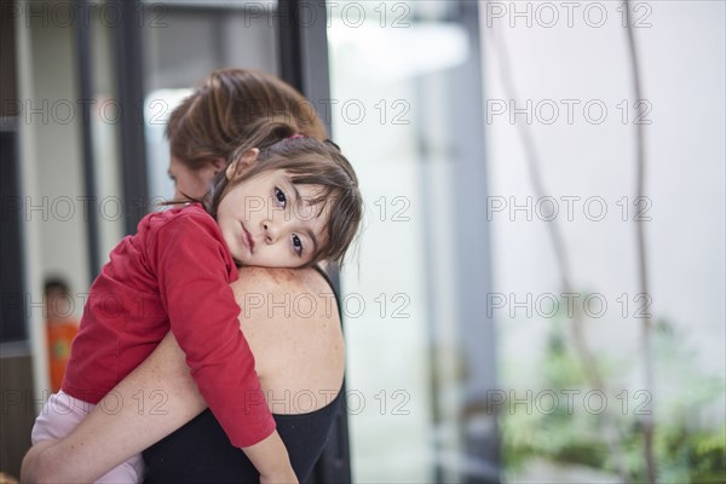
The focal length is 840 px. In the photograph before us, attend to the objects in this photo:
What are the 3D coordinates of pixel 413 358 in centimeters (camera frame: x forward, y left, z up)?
(293, -18, -41)

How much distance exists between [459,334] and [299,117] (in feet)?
6.12

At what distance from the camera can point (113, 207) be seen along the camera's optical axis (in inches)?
169

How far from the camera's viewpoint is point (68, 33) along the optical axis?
5.48 m

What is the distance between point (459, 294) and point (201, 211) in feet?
6.70

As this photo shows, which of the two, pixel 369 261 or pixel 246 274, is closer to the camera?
pixel 246 274

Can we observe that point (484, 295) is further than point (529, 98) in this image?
Yes

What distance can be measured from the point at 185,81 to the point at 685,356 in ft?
9.37

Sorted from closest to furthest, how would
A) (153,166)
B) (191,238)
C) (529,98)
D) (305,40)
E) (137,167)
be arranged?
(191,238) → (305,40) → (529,98) → (137,167) → (153,166)

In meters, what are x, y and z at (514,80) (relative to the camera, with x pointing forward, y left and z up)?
(2.48, -0.45, 0.48)

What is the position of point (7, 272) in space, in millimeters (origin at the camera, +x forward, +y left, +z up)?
(3531, 1495, -130)

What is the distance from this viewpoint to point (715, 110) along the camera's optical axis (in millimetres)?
1363

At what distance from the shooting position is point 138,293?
102 cm

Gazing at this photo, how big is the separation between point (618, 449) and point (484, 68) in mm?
1280

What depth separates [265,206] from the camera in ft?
3.40

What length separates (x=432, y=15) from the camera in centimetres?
276

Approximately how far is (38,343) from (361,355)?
61.3 inches

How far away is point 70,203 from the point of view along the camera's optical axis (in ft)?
17.7

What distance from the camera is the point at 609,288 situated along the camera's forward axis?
2049mm

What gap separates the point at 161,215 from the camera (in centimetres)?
102

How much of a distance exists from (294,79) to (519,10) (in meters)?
0.94

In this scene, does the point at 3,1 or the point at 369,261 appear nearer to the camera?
the point at 369,261

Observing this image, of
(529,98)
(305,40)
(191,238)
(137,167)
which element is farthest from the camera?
(137,167)
